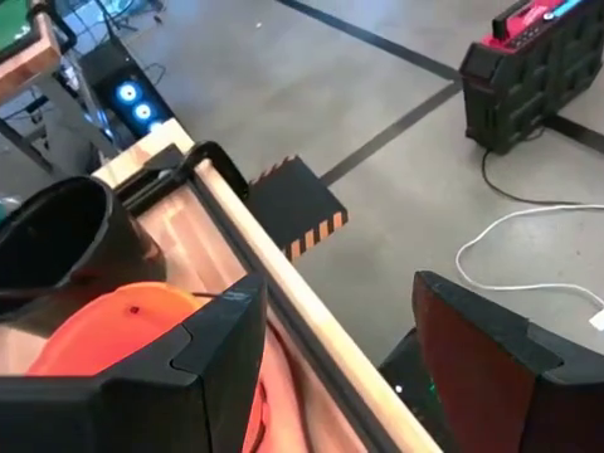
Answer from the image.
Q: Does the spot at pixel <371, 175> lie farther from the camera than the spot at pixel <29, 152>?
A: no
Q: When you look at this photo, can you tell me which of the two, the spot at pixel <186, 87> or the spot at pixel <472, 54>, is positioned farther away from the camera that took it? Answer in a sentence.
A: Looking at the spot at pixel <186, 87> and the spot at pixel <472, 54>, the one further back is the spot at pixel <186, 87>.
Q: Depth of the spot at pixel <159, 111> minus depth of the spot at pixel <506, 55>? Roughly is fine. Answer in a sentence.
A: The additional distance from the camera to the spot at pixel <159, 111>, beyond the spot at pixel <506, 55>, is 3 ft.
